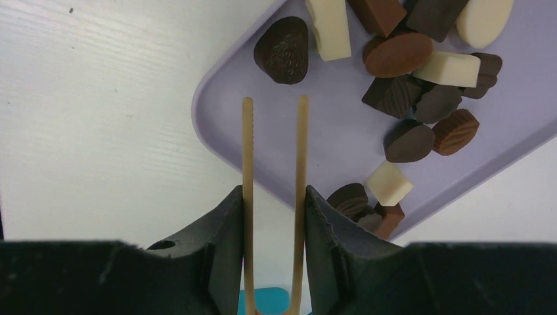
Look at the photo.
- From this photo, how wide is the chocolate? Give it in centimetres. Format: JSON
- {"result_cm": 2.9}
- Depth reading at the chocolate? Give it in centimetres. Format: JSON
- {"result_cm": 14.3}
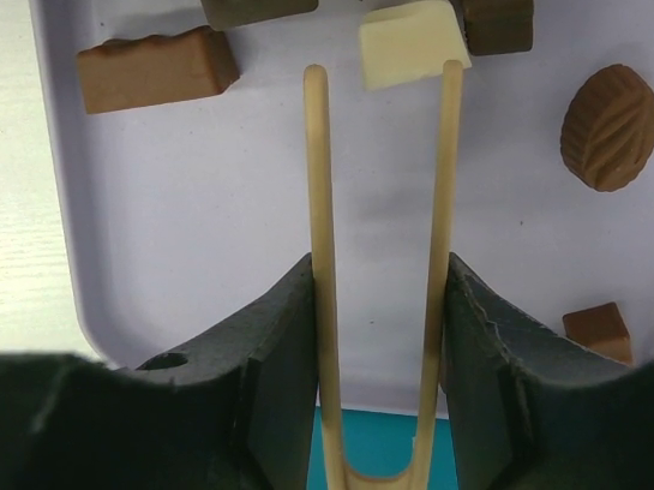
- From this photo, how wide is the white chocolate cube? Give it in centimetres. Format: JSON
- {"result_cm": 2.4}
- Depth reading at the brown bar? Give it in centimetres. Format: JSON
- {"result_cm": 12.8}
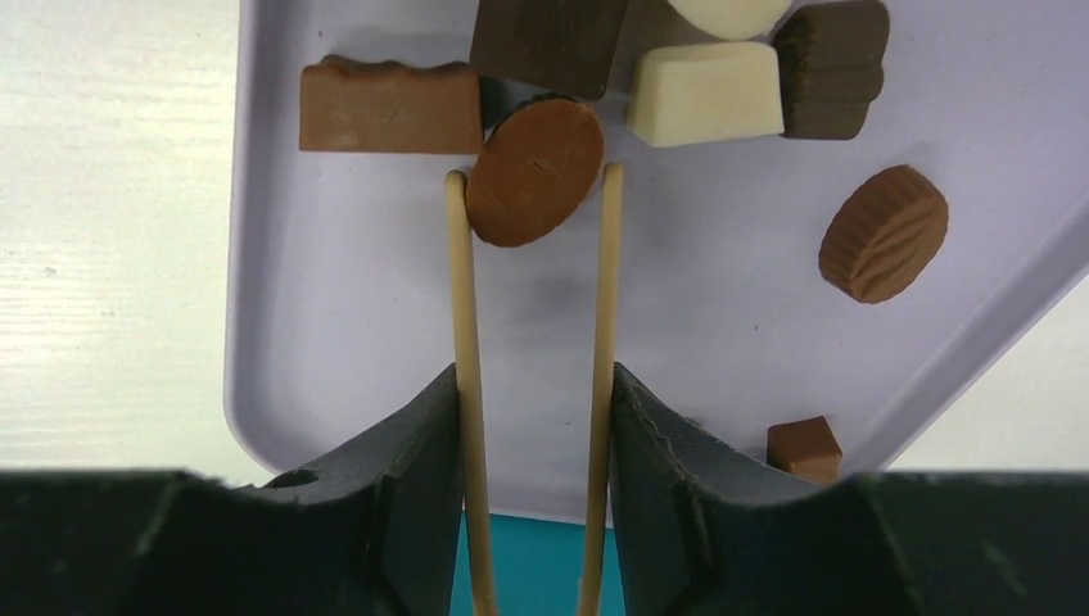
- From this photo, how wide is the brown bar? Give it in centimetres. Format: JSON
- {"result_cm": 1.7}
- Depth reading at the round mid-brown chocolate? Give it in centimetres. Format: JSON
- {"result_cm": 11.7}
